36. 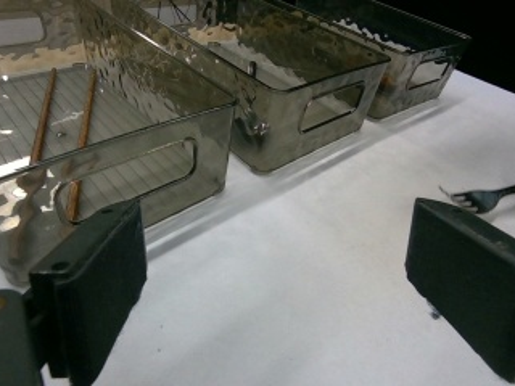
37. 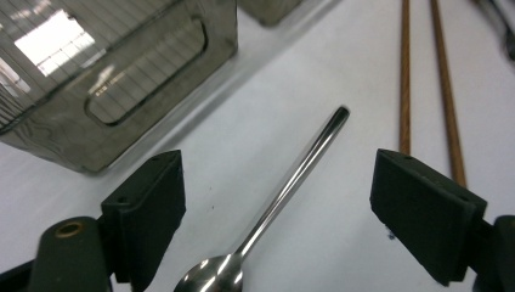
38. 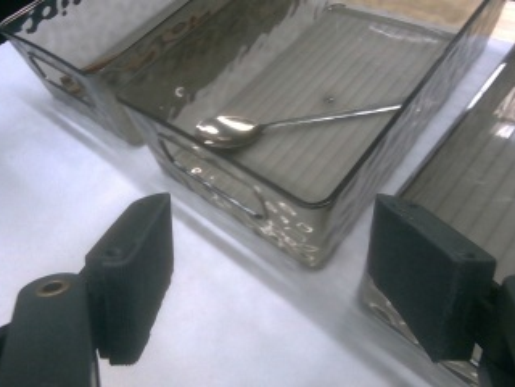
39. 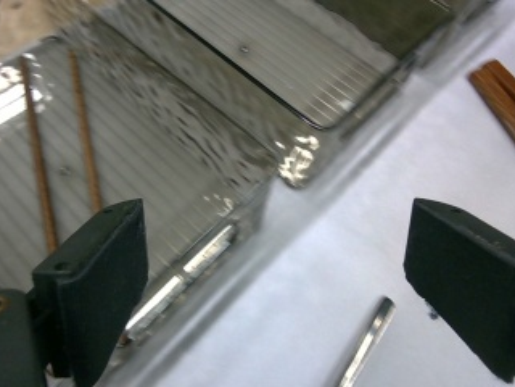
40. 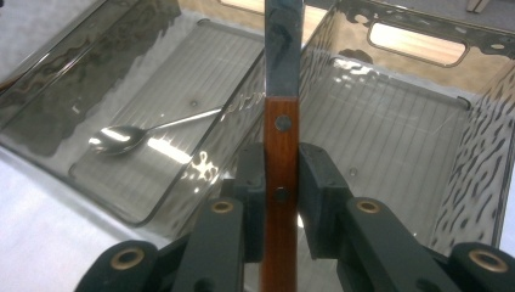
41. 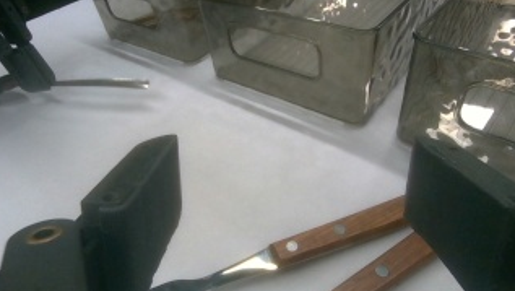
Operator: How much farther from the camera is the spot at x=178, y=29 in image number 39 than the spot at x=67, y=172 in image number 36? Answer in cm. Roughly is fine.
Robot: 6 centimetres.
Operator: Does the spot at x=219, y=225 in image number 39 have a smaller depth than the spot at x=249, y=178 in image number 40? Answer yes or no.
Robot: No.
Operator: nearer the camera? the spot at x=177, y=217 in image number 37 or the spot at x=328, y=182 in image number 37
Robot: The spot at x=177, y=217 in image number 37.
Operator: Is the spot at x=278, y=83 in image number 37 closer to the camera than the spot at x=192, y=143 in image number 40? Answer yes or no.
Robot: Yes.
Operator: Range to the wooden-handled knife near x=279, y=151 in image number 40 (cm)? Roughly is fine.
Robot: ~9 centimetres.
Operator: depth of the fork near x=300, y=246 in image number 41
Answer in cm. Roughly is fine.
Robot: ~18 centimetres.
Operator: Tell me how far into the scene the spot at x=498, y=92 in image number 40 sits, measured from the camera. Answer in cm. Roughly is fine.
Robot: ~22 centimetres.
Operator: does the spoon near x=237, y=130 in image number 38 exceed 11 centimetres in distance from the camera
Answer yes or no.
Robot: Yes.
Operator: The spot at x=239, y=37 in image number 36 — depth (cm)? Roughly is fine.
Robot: ~50 centimetres.
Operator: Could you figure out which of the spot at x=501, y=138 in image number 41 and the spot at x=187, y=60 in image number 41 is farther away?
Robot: The spot at x=187, y=60 in image number 41.
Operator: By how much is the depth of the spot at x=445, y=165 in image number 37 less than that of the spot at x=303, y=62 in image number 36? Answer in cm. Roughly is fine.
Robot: 23 centimetres.
